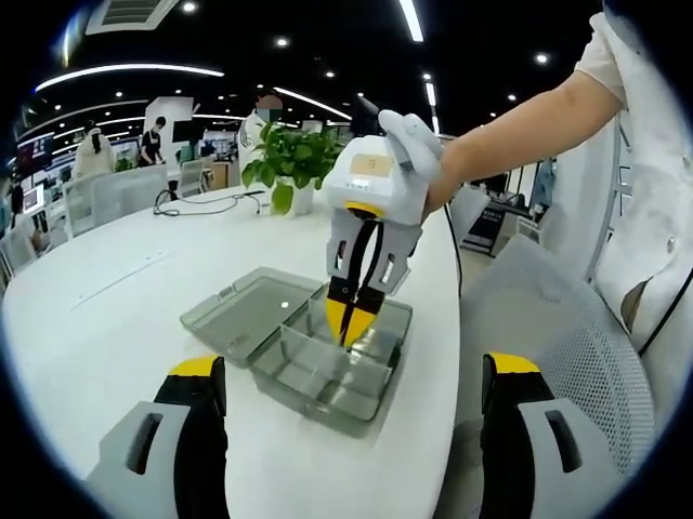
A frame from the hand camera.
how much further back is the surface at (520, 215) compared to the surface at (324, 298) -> roughly 1.936 m
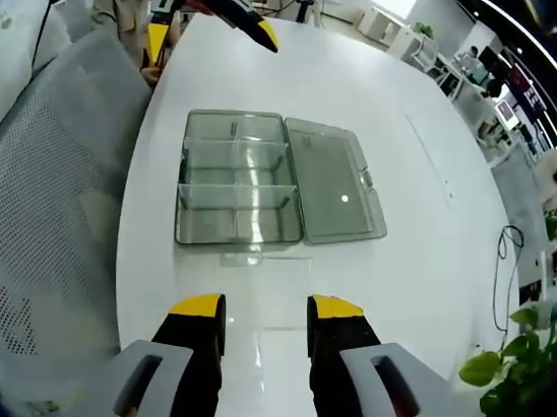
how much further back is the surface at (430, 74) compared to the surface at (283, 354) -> roughly 1.984 m
